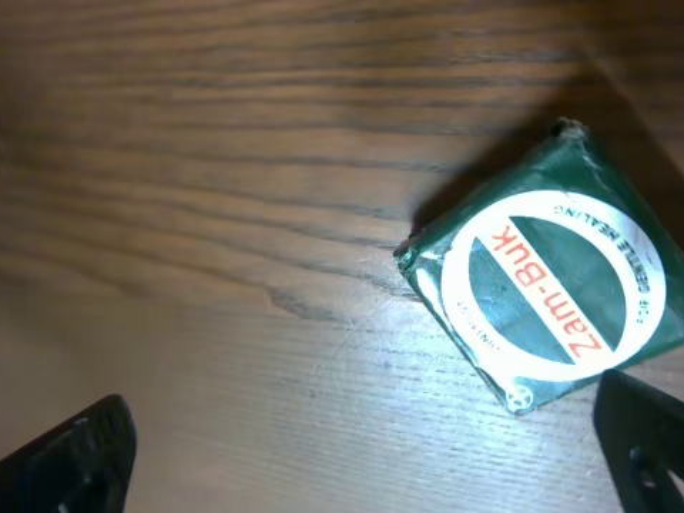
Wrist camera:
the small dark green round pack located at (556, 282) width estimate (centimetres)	6.1
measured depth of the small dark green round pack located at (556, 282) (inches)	4.8
